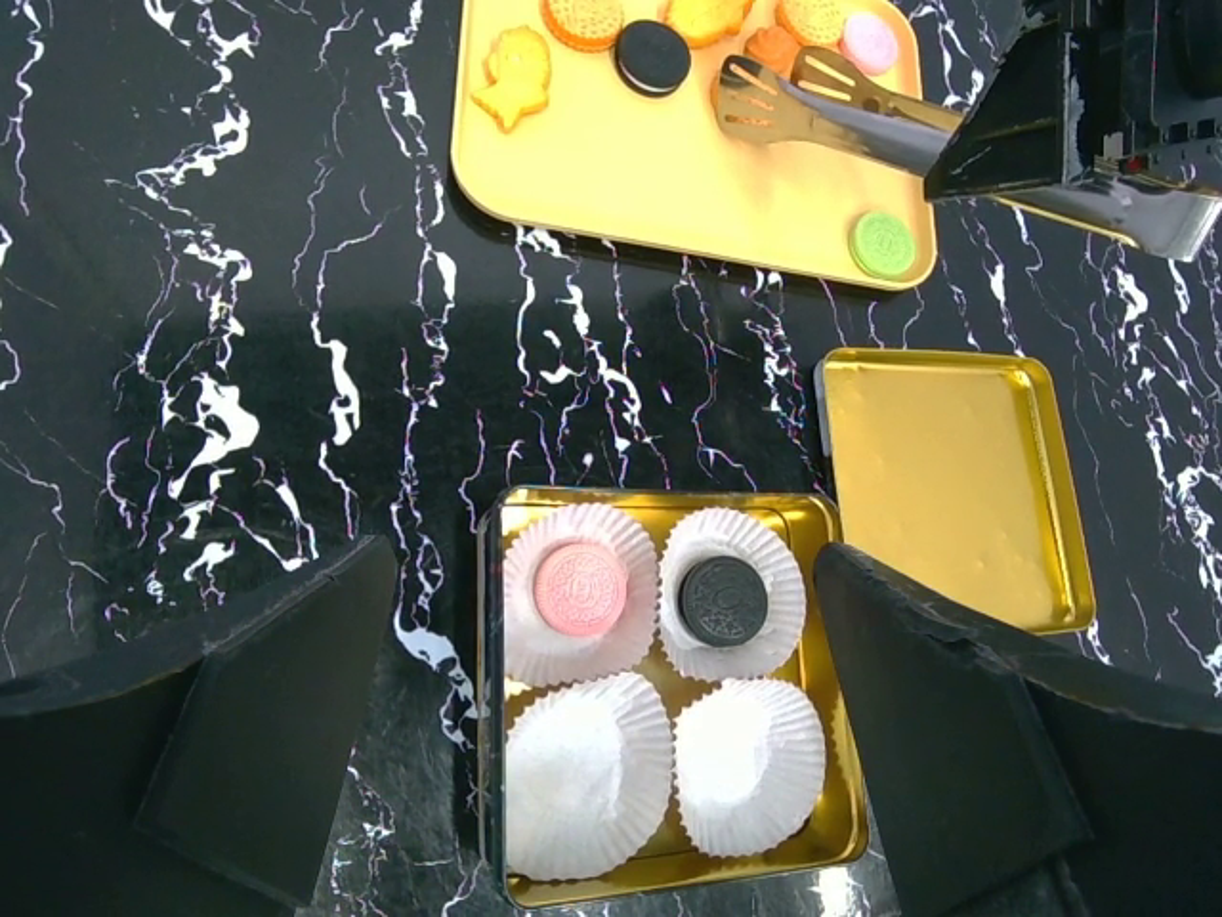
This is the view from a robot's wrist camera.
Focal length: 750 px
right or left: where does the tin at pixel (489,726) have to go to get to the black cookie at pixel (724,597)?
Right.
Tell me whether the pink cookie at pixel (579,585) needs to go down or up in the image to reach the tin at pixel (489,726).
Down.
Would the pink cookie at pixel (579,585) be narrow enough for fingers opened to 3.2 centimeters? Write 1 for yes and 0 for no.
0
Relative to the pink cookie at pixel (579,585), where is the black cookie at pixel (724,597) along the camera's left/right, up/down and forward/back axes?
Right: 7.1 centimeters, then down: 0.8 centimeters, then forward: 1.3 centimeters.
